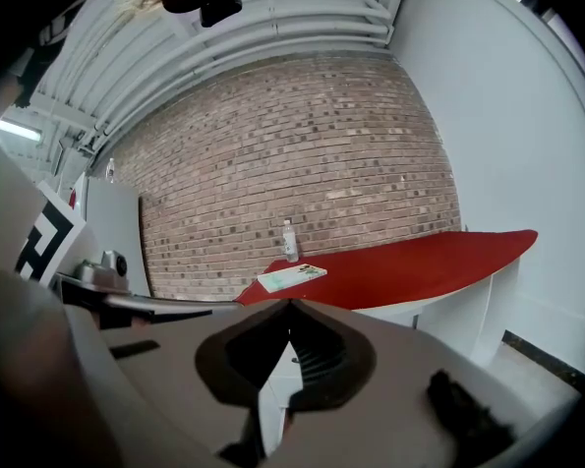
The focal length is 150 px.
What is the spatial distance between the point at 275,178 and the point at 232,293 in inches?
33.48

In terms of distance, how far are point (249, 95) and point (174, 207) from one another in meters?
1.109

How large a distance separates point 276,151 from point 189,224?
0.842 meters

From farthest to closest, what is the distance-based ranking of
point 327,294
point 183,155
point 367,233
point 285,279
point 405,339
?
point 183,155, point 367,233, point 285,279, point 327,294, point 405,339

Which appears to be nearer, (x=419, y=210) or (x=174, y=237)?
(x=419, y=210)

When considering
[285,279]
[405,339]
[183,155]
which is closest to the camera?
[405,339]

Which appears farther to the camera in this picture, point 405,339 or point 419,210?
point 419,210

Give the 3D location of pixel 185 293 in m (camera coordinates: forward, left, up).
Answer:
(1.027, 0.882, -0.503)

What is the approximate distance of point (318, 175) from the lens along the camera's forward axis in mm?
885

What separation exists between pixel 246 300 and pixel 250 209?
2.216ft

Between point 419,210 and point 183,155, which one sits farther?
point 183,155

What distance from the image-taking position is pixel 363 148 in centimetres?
84.5

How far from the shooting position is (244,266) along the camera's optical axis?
960 millimetres

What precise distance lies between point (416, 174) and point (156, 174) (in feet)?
7.027

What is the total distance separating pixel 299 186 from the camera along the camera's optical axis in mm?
900

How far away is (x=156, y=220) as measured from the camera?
1.033 meters

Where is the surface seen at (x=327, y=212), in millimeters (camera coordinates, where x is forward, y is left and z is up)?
(889, -218, 129)

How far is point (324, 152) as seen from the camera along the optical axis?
0.873 meters

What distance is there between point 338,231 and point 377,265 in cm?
41.9

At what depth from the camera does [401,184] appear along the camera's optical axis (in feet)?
2.723

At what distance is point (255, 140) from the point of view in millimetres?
915

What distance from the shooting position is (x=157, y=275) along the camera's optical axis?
1057 millimetres

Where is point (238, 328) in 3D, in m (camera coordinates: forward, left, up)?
(0.062, 0.026, -0.046)
